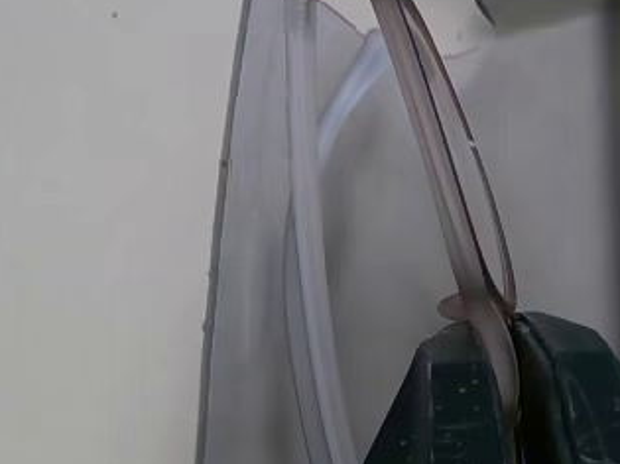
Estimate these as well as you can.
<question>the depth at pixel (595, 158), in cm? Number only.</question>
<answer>15.0</answer>
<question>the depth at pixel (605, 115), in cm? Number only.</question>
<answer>15.2</answer>
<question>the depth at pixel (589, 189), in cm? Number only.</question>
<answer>14.7</answer>
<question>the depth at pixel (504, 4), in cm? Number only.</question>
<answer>16.9</answer>
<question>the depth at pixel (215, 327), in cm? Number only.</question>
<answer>11.8</answer>
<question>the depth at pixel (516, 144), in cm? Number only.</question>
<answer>16.2</answer>
